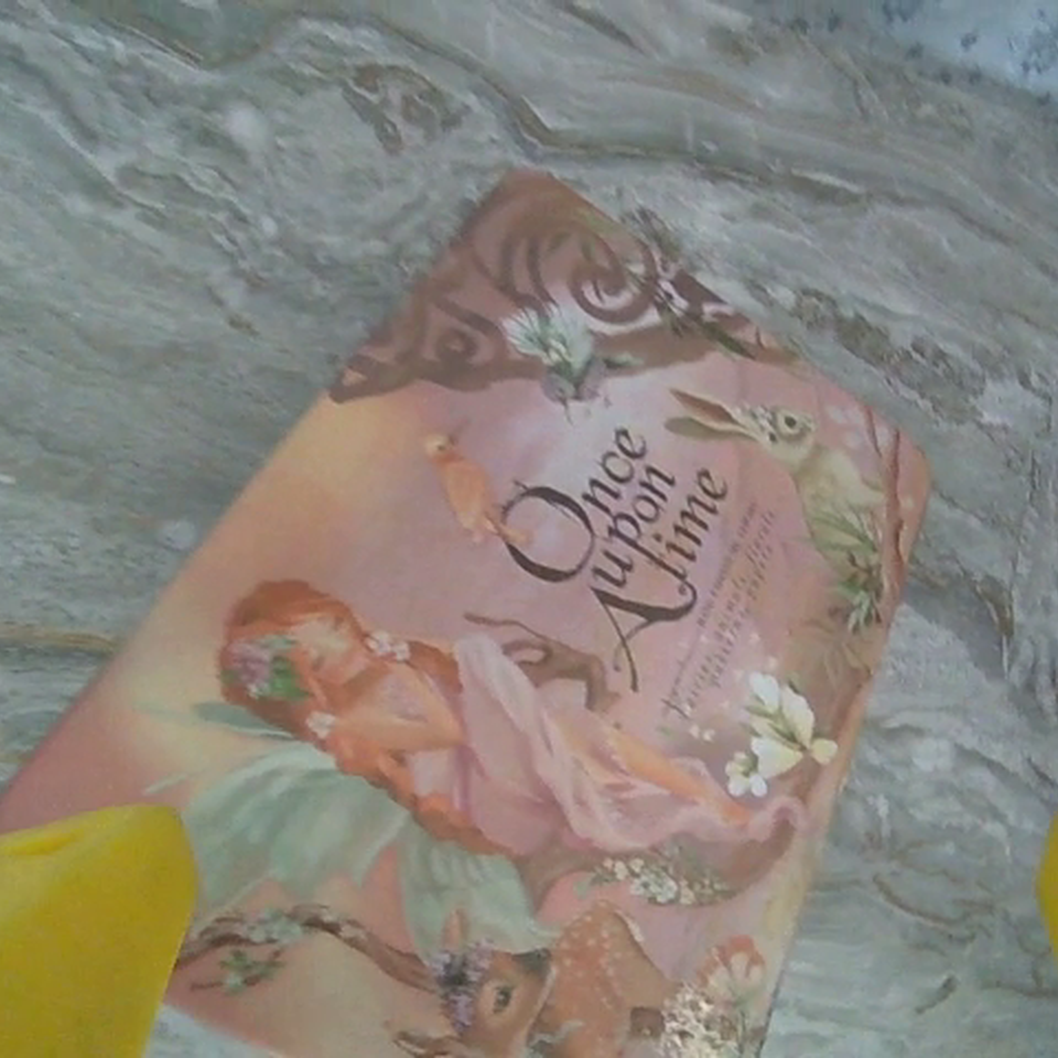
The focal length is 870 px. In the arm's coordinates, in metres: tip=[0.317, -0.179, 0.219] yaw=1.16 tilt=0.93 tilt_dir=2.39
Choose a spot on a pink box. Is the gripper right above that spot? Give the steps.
Pink box: pixel (547, 662)
Where the gripper would land: (401, 879)
Offset right in the image ~ 0.032 m
Offset up in the image ~ 0.053 m
Image right, in the arm's axes = (cos(yaw), sin(yaw)) = (cos(1.16), sin(1.16)) = (0.399, 0.917)
Image up, in the arm's axes = (-sin(yaw), cos(yaw)) = (-0.917, 0.399)
Move = offset right * image right + offset up * image up = 0.032 * (0.399, 0.917) + 0.053 * (-0.917, 0.399) = (-0.036, 0.050) m
New position = tip + move = (0.317, -0.179) + (-0.036, 0.050) = (0.281, -0.129) m
Length of the move = sqrt((-0.036)**2 + 0.050**2) = 0.062 m
Lined up (within 0.02 m)? 0.062 >= 0.02, so no
